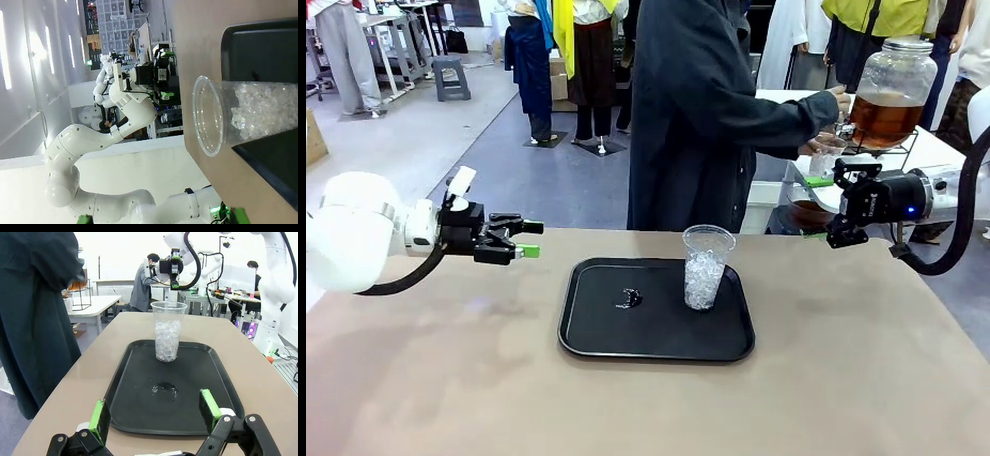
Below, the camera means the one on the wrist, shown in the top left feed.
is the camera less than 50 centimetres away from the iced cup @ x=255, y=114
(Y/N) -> Y
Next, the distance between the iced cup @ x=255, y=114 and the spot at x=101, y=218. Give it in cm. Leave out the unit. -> 73.6
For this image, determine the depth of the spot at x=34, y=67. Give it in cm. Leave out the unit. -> 394.6
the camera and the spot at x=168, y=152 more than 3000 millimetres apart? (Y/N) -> N
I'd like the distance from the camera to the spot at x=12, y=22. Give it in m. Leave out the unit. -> 3.181
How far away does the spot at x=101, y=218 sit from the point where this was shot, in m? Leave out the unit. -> 0.821
